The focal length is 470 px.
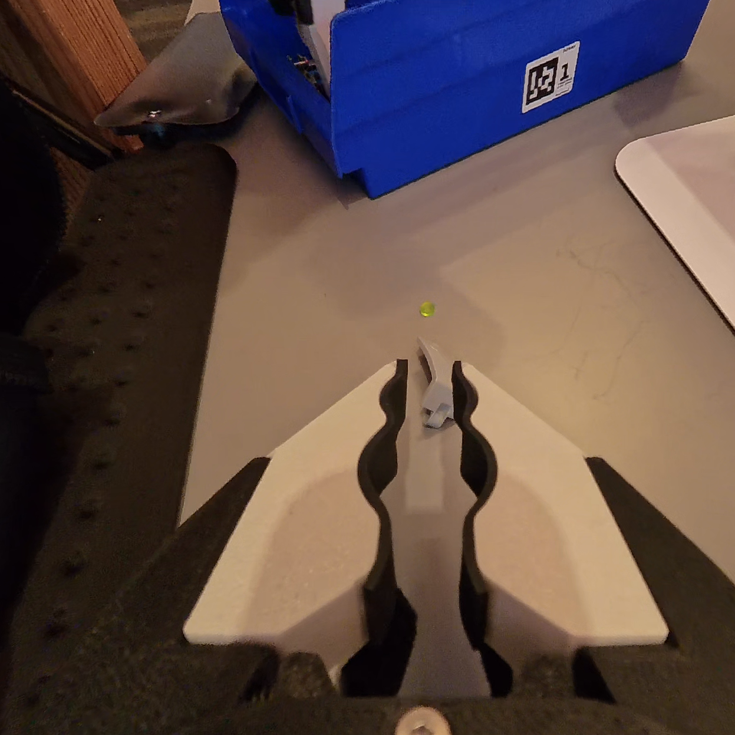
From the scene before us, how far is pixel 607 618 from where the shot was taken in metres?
0.059

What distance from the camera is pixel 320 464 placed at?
0.303ft

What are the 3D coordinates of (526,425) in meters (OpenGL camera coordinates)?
(0.035, -0.013, -0.099)

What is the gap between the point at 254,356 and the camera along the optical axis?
26.5 centimetres

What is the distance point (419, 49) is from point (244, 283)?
15.6 centimetres

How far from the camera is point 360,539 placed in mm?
75

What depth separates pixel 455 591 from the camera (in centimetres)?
17.5

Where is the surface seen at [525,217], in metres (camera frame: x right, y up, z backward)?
(0.098, 0.089, -0.286)

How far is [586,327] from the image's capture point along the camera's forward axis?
232 mm

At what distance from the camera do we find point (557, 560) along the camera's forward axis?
68 mm

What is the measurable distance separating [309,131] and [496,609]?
1.021 ft

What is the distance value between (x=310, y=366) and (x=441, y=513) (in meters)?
0.104

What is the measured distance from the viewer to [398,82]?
26.7 centimetres

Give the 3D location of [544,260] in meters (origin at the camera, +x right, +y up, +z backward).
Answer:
(0.101, 0.059, -0.263)

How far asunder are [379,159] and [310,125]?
4.4 centimetres

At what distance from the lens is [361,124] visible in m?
0.278

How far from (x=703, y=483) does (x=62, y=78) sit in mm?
693
